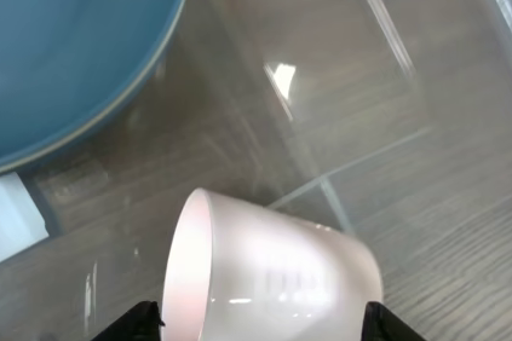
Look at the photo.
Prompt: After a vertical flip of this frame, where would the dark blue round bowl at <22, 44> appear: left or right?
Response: left

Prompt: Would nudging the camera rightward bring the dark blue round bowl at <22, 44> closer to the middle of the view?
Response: no

